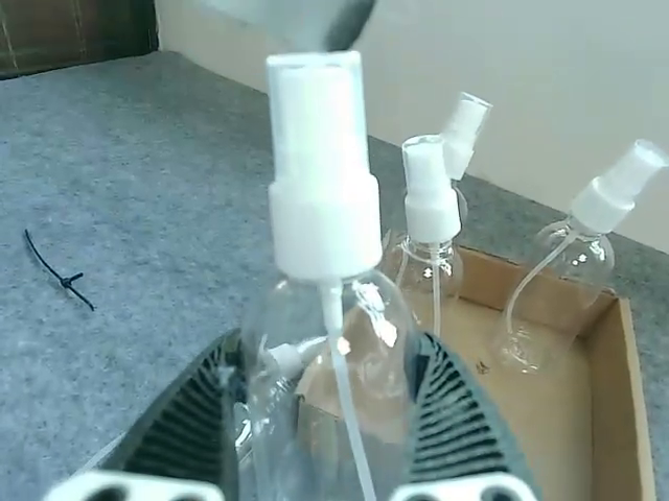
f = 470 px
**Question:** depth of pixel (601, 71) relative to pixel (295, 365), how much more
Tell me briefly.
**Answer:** My estimate is 27.7 centimetres.

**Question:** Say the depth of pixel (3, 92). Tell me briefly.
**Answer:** Somewhere near 53.8 centimetres.

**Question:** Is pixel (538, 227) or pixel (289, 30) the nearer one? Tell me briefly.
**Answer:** Should be pixel (289, 30).

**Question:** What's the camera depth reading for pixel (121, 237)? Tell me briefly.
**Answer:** It's roughly 35.1 centimetres from the lens.

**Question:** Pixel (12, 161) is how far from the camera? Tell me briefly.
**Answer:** That's 42.1 centimetres.

